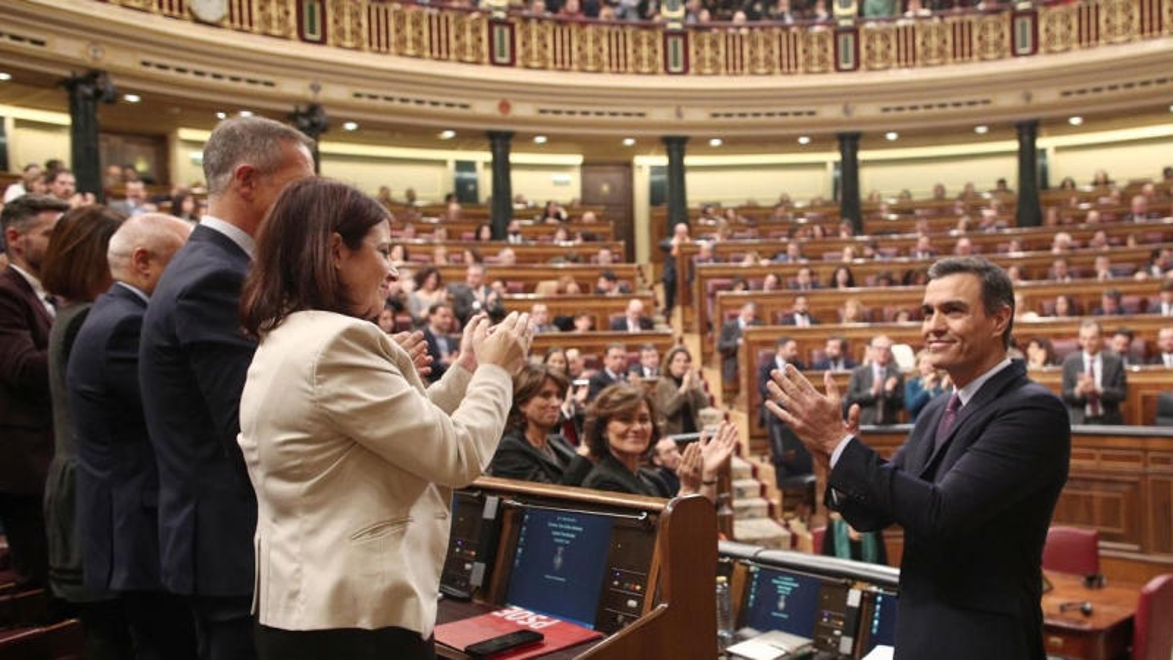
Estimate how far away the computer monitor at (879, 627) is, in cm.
233.8
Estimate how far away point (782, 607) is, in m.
2.53
